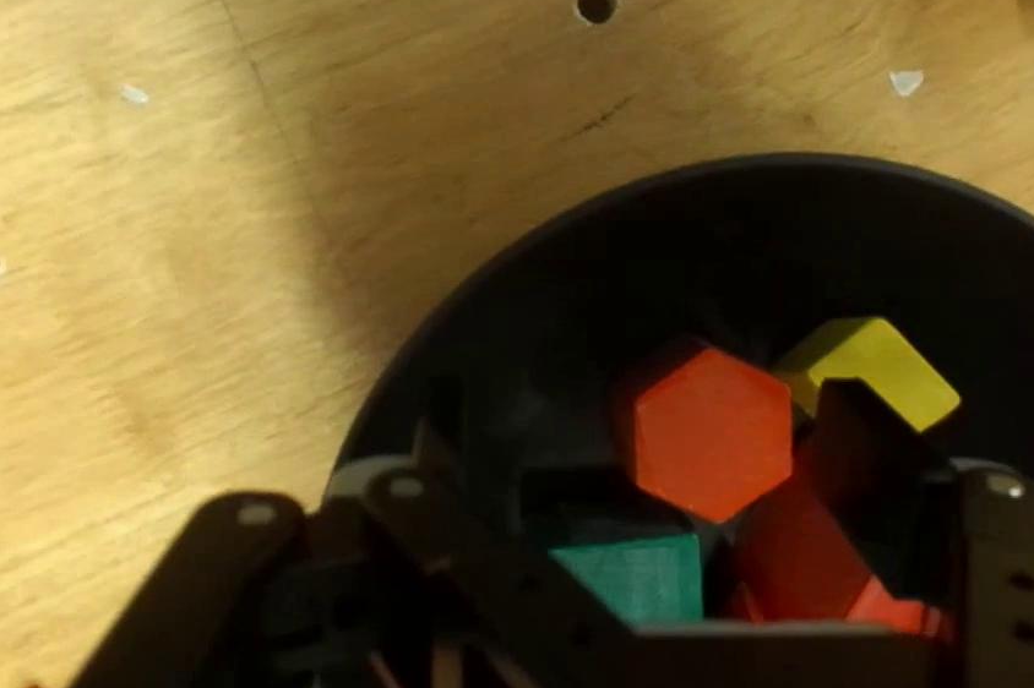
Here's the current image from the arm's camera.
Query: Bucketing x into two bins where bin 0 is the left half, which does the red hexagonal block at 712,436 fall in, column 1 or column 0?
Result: Column 1
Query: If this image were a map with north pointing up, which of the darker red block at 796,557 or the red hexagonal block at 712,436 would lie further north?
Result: The red hexagonal block
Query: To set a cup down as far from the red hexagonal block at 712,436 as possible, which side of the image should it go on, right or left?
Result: Left
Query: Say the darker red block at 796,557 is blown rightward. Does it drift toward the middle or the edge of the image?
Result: The edge
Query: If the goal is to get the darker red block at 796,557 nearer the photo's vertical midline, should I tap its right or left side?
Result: Right
